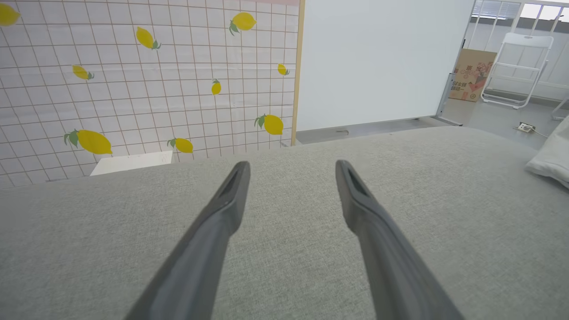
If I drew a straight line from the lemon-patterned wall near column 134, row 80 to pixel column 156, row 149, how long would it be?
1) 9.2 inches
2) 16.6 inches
1
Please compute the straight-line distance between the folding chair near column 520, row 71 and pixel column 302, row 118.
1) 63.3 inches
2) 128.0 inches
2
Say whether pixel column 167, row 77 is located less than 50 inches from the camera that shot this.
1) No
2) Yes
2
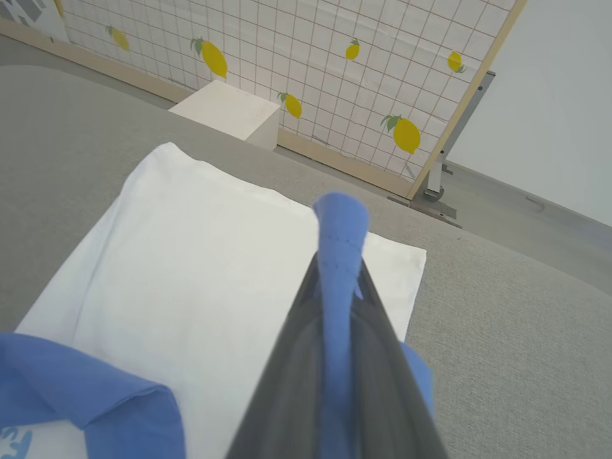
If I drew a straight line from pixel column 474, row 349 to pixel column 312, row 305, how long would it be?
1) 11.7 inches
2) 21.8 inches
1
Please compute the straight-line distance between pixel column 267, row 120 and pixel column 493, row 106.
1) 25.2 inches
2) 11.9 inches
1
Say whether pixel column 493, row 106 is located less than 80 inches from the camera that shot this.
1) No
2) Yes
2
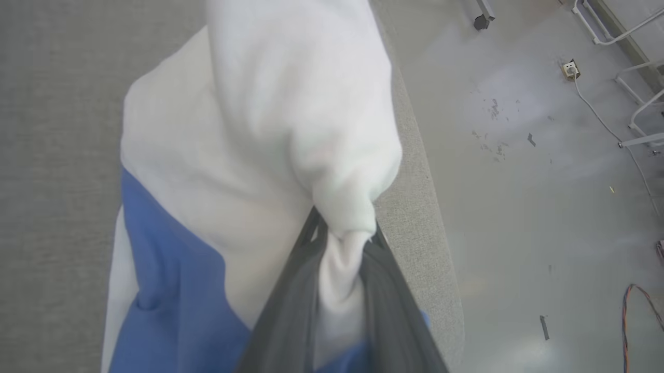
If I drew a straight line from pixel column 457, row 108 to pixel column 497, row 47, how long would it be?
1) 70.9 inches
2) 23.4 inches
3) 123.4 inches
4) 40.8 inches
2
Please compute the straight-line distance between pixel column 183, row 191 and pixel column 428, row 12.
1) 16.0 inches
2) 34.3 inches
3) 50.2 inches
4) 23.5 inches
3
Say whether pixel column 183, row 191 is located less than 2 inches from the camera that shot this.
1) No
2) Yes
1
